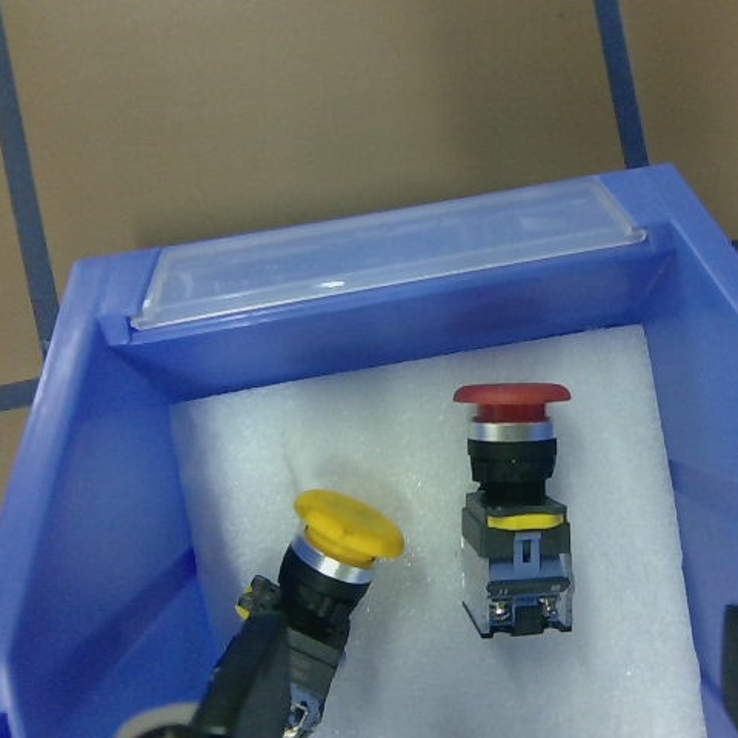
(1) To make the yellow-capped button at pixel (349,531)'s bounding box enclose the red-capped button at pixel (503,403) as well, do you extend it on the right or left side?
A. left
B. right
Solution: B
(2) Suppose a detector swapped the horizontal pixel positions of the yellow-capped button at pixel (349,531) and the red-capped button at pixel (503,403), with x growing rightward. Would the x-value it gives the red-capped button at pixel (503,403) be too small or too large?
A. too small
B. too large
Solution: A
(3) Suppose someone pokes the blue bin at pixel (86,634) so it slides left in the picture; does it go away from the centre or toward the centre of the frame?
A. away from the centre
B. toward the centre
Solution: A
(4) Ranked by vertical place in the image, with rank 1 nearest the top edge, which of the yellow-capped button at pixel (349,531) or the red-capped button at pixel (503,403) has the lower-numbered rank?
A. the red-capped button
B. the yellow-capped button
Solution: A
